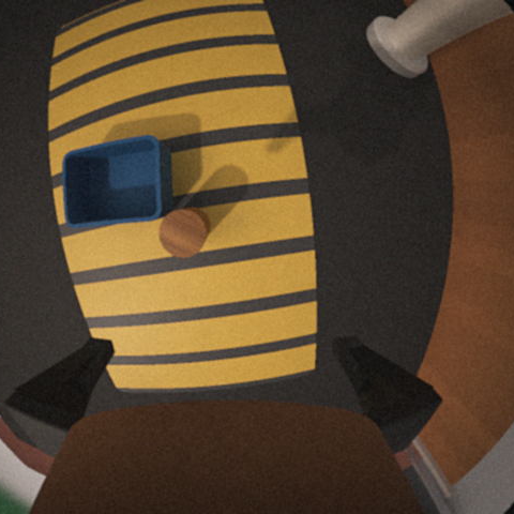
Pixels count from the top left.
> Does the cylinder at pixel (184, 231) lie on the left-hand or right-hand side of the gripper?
Left
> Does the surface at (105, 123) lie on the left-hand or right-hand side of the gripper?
Left
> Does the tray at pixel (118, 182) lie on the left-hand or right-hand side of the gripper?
Left
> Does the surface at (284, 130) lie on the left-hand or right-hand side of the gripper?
Right
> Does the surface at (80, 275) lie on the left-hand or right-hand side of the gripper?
Left
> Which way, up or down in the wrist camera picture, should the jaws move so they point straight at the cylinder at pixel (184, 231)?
Up
